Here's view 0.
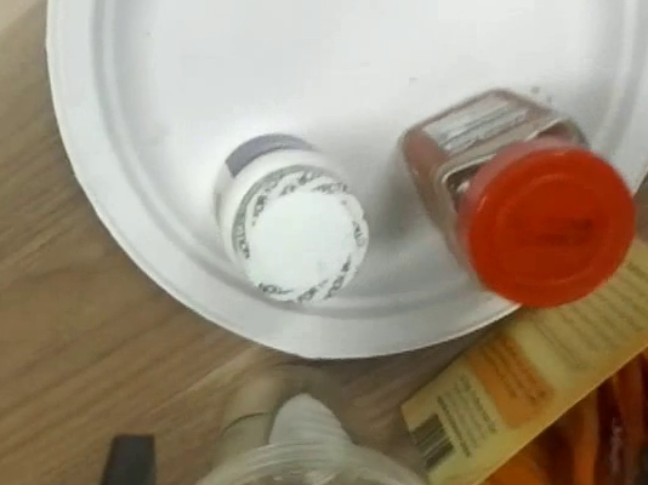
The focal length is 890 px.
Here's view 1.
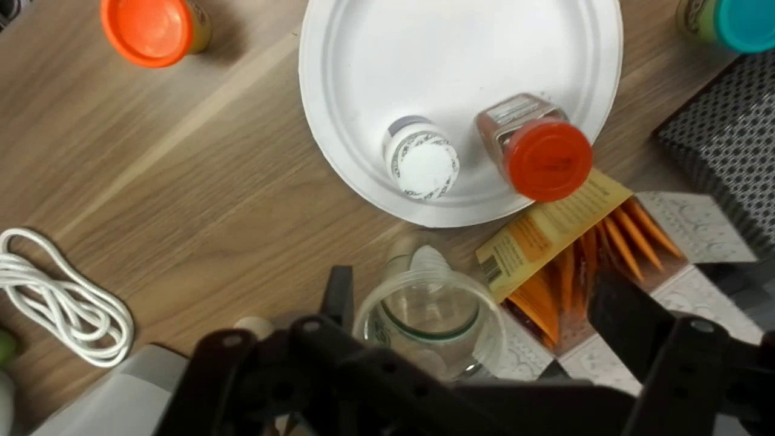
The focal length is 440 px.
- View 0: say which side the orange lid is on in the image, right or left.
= right
